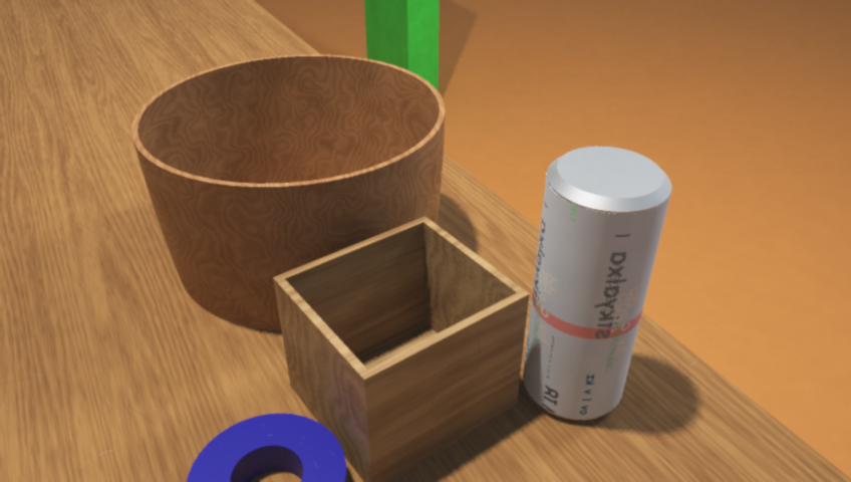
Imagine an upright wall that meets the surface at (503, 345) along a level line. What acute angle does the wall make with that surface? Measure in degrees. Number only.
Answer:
0
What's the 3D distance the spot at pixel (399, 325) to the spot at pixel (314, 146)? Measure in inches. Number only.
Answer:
7.7
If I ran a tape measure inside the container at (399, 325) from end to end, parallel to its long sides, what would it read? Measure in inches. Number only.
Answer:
3.3
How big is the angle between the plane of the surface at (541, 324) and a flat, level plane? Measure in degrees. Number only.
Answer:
90
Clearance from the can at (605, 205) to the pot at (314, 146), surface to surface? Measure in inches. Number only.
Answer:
3.4
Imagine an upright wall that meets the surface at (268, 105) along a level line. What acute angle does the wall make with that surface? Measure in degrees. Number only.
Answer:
2
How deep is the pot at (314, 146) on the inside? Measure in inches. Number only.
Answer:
3.9
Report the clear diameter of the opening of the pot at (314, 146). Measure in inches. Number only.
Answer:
7.1
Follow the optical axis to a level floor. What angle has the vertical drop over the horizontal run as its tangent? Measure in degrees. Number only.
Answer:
35
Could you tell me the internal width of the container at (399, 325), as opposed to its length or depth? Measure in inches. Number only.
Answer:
2.9
